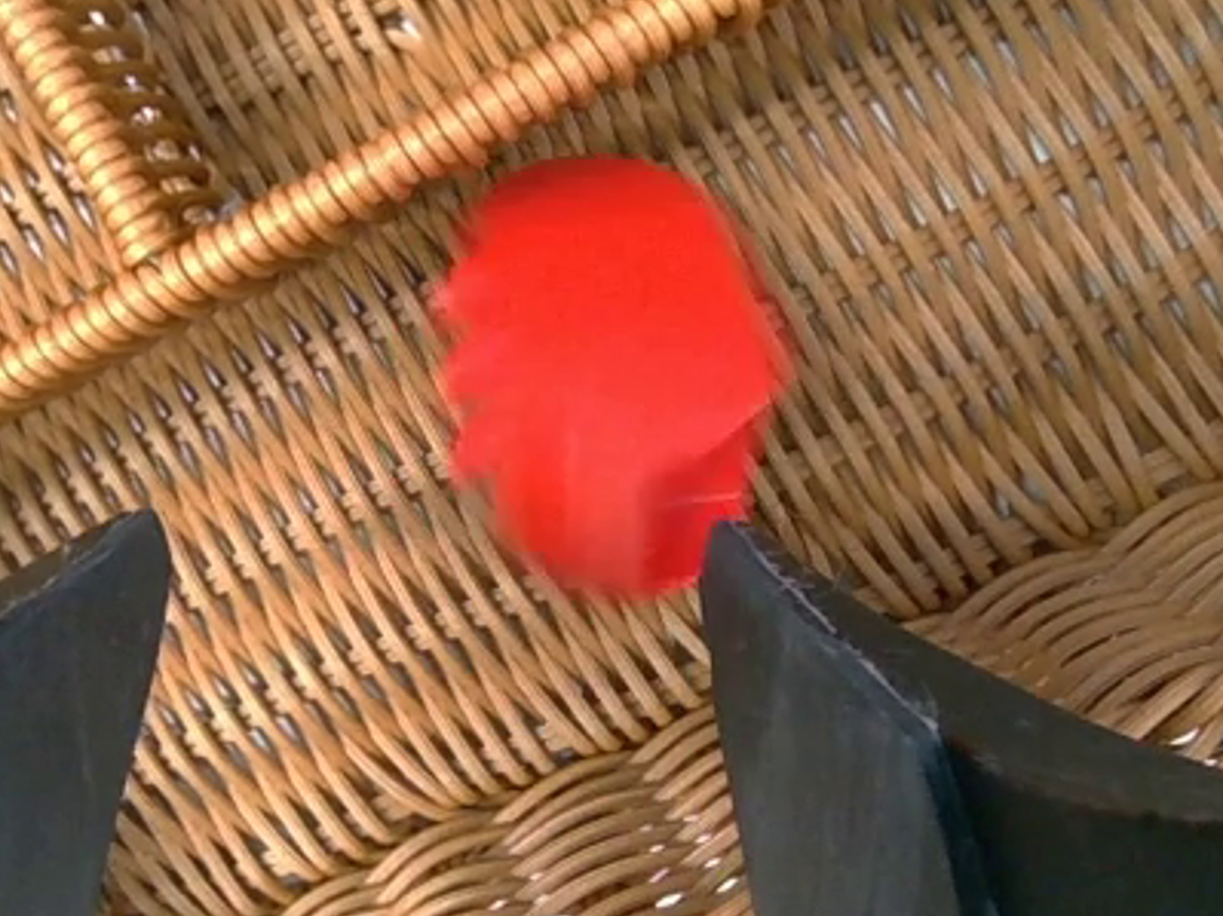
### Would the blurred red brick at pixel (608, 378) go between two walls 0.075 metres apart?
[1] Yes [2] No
1

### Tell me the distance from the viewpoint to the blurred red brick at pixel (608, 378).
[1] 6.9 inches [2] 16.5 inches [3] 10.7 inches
1

